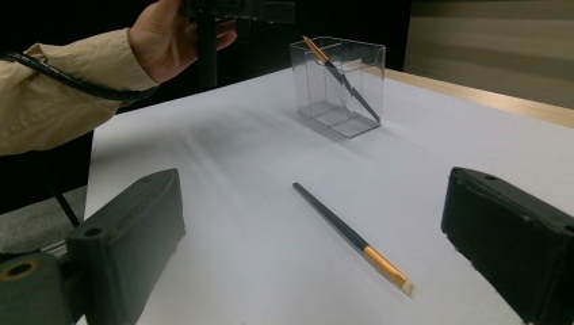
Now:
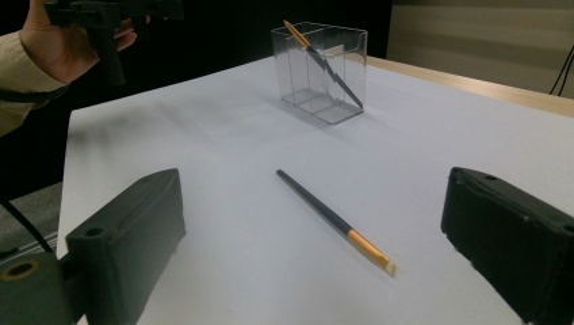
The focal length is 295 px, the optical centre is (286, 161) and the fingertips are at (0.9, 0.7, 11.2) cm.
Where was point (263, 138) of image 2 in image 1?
[279, 150]
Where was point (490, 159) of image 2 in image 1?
[500, 170]
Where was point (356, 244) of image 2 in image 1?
[372, 261]
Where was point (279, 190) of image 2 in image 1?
[294, 203]
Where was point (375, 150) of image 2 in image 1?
[392, 165]
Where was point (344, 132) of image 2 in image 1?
[360, 145]
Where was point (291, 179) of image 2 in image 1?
[308, 192]
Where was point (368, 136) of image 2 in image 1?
[384, 149]
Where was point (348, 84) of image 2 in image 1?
[366, 98]
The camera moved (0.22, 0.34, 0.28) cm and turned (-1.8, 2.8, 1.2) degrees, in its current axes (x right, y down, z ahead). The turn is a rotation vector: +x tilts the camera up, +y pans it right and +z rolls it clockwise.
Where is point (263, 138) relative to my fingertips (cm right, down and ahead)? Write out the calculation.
Same point in image 1: (279, 150)
Lens distortion: small
Corrected for the turn = (279, 150) rotated by (1.8, -2.8, -1.2) degrees = (264, 141)
Disparity in y = 141 - 138 = 3 px, too small to triangulate
Depth: about 36.3 cm
Right of the camera = (x - centre x) * depth / focal length = (263 - 286) * 36.3 / 295 = -2.8 cm
Down from the camera = (y - centre y) * depth / focal length = (138 - 161) * 36.3 / 295 = -2.8 cm
From the fingertips = (right, down, depth) - fingertips = (-2.8, -2.8, 36.3) - (0.9, 0.7, 11.2) = (-3.7, -3.5, 25.1) cm
Between the fingers? no
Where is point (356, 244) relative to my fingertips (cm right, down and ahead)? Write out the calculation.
Same point in image 1: (372, 261)
Lens distortion: small
Corrected for the turn = (372, 261) rotated by (1.8, -2.8, -1.2) degrees = (358, 248)
Disparity in y = 248 - 244 = 4 px, too small to triangulate
Depth: about 21.3 cm
Right of the camera = (x - centre x) * depth / focal length = (356 - 286) * 21.3 / 295 = 5.1 cm
Down from the camera = (y - centre y) * depth / focal length = (244 - 161) * 21.3 / 295 = 6.0 cm
From the fingertips = (right, down, depth) - fingertips = (5.1, 6.0, 21.3) - (0.9, 0.7, 11.2) = (4.2, 5.3, 10.1) cm
Between the fingers? no
